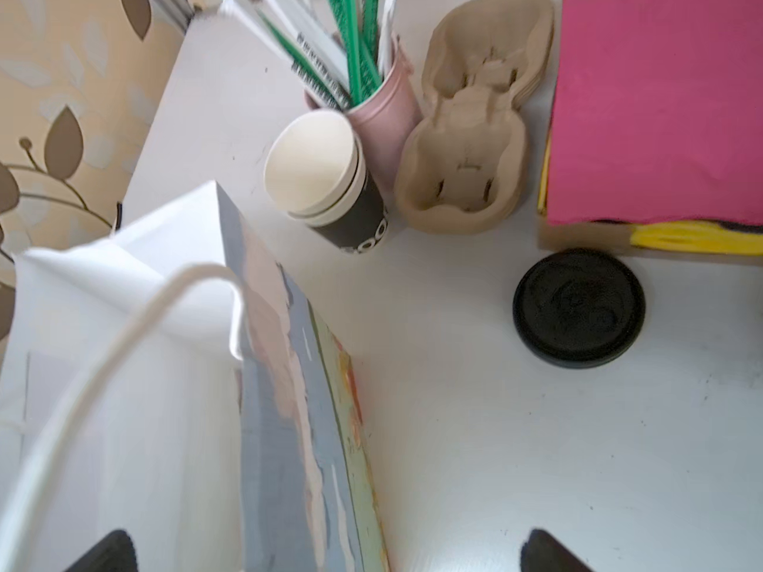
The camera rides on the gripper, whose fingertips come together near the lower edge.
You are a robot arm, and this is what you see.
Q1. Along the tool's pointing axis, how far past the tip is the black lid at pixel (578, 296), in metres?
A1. 0.213 m.

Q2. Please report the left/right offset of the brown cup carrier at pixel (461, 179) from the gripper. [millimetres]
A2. Right: 130 mm.

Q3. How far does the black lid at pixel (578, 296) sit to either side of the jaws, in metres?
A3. Right: 0.192 m.

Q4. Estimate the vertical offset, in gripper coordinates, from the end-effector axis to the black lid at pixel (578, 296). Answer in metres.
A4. Down: 0.028 m.

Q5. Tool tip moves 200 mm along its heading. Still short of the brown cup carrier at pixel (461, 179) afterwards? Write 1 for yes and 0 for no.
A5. 1

